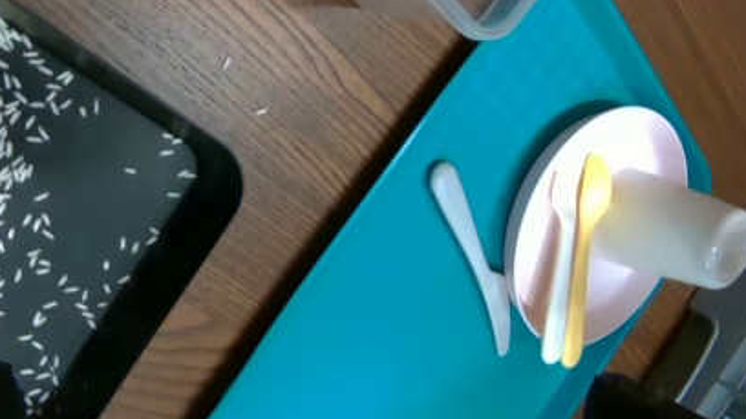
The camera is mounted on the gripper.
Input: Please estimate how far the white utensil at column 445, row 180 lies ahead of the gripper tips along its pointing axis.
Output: approx. 261 millimetres
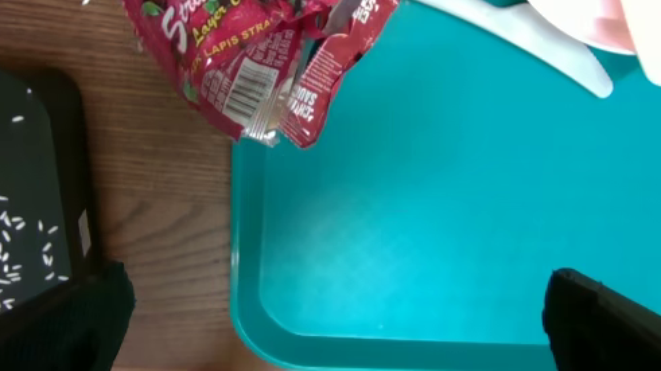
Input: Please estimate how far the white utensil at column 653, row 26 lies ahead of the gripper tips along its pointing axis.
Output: approx. 130 millimetres
